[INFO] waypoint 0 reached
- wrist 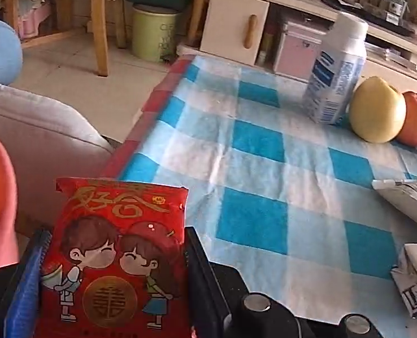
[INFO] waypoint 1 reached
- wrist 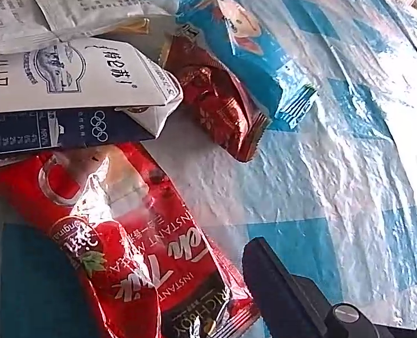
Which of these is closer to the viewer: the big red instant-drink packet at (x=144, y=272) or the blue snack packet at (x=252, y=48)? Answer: big red instant-drink packet
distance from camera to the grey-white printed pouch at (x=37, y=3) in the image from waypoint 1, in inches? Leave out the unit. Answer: 5.0
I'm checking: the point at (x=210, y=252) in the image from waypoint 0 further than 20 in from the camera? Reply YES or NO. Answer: NO
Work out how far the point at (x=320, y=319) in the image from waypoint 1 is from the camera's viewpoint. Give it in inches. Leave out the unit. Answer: 3.1
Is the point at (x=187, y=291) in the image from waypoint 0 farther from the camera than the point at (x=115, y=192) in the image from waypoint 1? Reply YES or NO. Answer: NO
